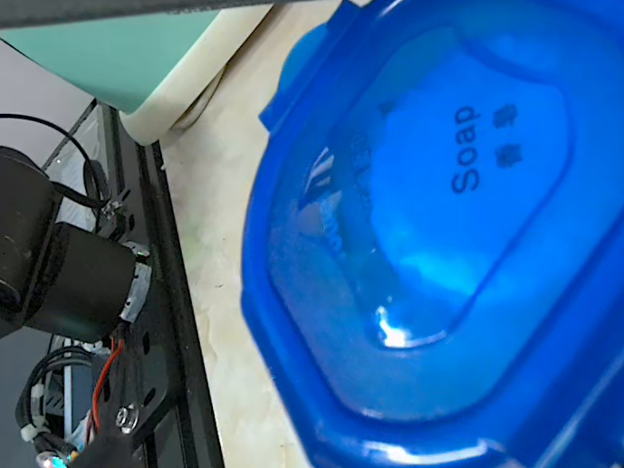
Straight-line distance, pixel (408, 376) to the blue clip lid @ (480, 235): 2 centimetres.
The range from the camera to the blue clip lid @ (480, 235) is 9 centimetres.
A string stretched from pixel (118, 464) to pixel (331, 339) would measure 3 centimetres.
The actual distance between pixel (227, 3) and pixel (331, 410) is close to 6 centimetres.
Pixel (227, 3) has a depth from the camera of 10 centimetres.
